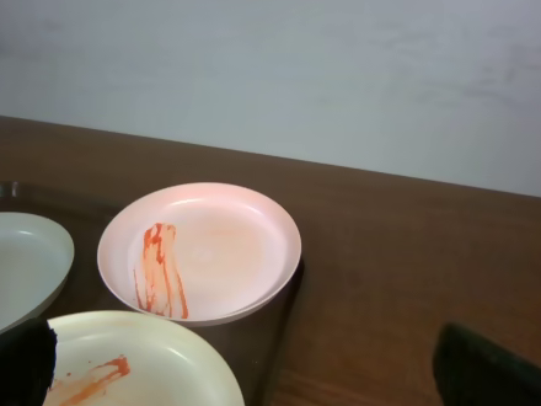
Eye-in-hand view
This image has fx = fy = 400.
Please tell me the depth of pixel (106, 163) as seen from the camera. About 0.580 m
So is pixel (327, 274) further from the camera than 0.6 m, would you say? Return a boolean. False
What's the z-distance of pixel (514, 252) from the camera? About 0.457 m
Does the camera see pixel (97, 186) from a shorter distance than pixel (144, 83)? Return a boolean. True
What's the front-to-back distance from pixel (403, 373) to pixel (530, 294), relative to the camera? About 0.092 m
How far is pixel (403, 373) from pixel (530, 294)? About 0.178 m
